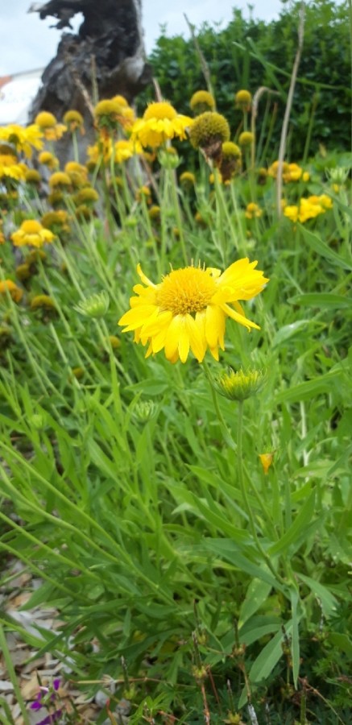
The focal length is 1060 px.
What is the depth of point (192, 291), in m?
0.50
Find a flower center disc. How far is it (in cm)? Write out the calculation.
Location: (186, 291)
Edges: (157, 300), (214, 281)
Size in the image = √((214 − 157)² + (300 − 281)²) = 60 px
True size ≈ 2.9 cm
Depth = focal length × true size ÷ size in the image = 1060 × 2.9 ÷ 60 = 51.2 cm
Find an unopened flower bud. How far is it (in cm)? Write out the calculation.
Location: (238, 383)
Edges: (213, 386), (264, 381)
Size in the image = √((264 − 213)² + (386 − 381)²) = 51 px
True size ≈ 2.3 cm
Depth = focal length × true size ÷ size in the image = 1060 × 2.3 ÷ 51 = 47.8 cm
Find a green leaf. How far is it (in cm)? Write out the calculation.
Location: (295, 635)
Edges: (295, 589), (296, 688)
Size in the image = √((296 − 295)² + (688 − 589)²) = 99 px
True size ≈ 4.9 cm
Depth = focal length × true size ÷ size in the image = 1060 × 4.9 ÷ 99 = 52.5 cm
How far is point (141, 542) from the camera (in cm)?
63.8
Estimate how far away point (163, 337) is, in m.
0.49
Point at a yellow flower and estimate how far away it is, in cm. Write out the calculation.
Location: (191, 309)
Edges: (123, 330), (267, 280)
Size in the image = √((267 − 123)² + (330 − 280)²) = 152 px
True size ≈ 7.1 cm
Depth = focal length × true size ÷ size in the image = 1060 × 7.1 ÷ 152 = 49.5 cm
